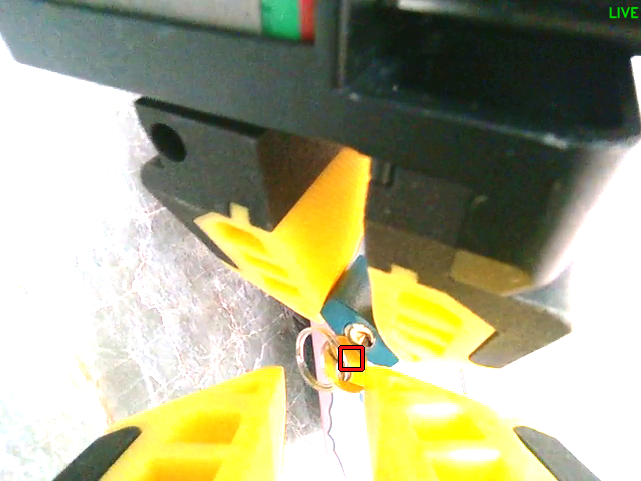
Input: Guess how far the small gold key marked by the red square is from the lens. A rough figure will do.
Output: Around 11 centimeters.
